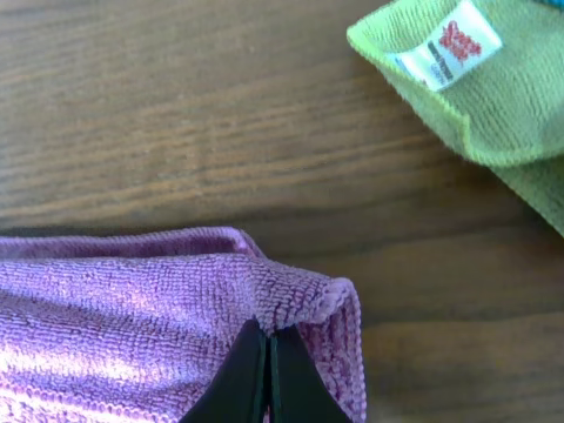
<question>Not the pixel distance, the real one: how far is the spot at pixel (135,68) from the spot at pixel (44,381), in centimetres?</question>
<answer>14 centimetres</answer>
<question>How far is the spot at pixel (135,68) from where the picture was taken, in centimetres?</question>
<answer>18 centimetres</answer>
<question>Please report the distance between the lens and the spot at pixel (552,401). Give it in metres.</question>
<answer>0.12 metres</answer>
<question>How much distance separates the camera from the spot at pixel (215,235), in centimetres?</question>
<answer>15 centimetres</answer>
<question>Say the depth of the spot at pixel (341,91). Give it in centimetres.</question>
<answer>16 centimetres</answer>
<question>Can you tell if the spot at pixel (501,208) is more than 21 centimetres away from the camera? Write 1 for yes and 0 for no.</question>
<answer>0</answer>
